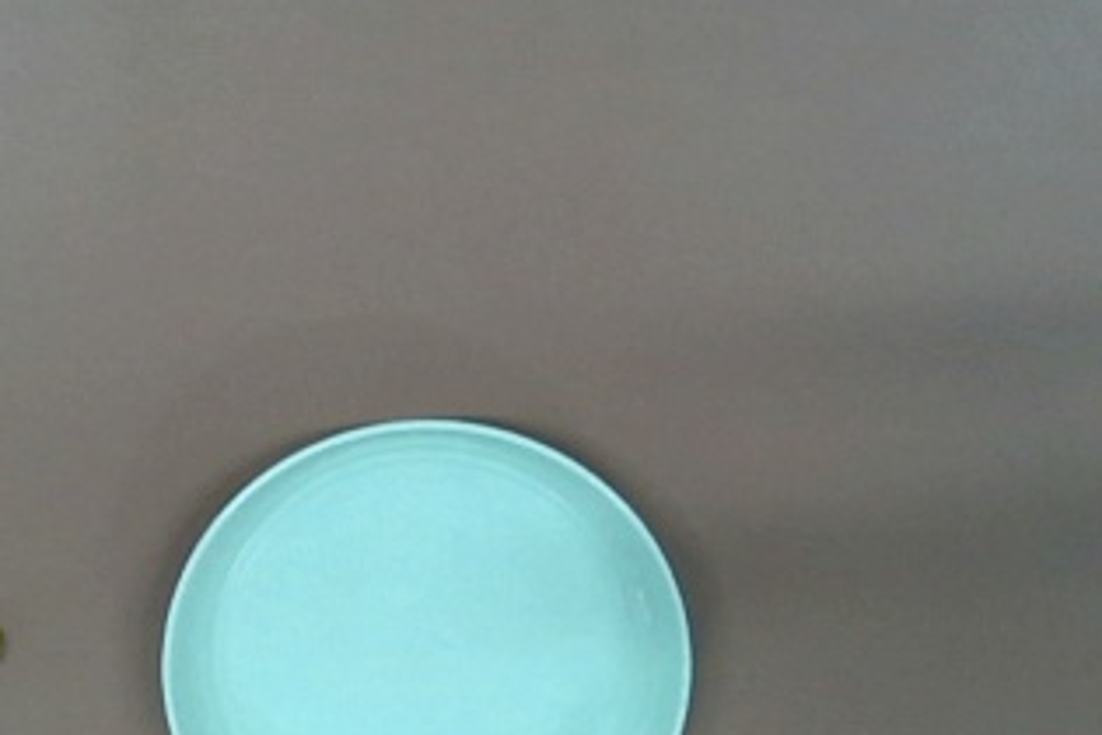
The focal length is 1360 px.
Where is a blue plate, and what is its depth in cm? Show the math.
Pixel: (428, 638)
Edge pixels: (166, 666), (690, 666)
Size in the image = 690 - 166 = 524 px
Physical size ≈ 19.7 cm
Depth = focal length * physical size / size in the image = 1360 * 19.7 / 524 = 51.1 cm
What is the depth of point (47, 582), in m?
0.526
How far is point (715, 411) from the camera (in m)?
0.508
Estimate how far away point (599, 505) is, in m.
0.500
